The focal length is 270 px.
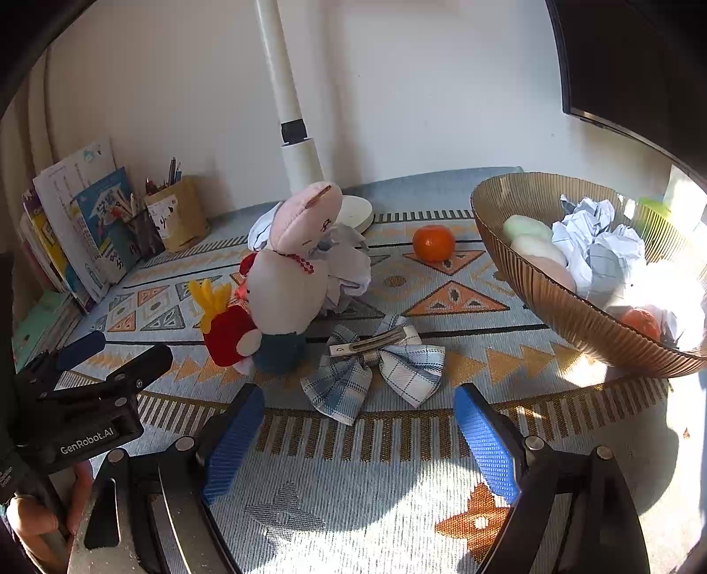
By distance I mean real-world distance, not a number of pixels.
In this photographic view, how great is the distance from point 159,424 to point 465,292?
0.270 meters

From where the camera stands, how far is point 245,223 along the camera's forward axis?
0.419 m

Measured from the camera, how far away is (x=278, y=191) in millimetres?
416

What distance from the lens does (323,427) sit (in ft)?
0.487

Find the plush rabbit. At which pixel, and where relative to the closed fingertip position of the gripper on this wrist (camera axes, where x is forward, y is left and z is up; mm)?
(291,283), offset (22, 38, 54)

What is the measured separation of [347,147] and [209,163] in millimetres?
249

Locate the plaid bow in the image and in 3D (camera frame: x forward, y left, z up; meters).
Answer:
(409,374), at (0.153, -0.031, -0.035)

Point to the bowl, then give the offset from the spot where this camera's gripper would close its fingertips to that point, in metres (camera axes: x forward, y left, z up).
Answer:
(570, 309), offset (-0.029, -0.100, 0.038)

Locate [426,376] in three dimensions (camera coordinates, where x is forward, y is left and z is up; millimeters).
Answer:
(151, -40, -36)

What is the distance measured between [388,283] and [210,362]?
16.8 cm

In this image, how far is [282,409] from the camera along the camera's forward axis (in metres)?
0.161

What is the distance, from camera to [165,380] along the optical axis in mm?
191

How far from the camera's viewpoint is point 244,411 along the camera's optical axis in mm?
92

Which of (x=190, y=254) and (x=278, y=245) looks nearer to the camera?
(x=278, y=245)

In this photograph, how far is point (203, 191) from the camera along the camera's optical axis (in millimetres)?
415

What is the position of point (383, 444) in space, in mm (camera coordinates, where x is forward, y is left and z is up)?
(135, -14, -71)

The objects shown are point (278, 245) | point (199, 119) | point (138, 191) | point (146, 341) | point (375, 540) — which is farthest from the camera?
point (138, 191)

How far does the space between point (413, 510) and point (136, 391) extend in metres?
0.156

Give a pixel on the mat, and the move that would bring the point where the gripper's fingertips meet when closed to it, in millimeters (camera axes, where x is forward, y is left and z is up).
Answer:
[353,508], offset (-18, 3, -61)

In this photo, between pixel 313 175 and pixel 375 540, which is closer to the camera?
pixel 375 540

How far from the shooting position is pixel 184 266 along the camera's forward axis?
0.355 metres
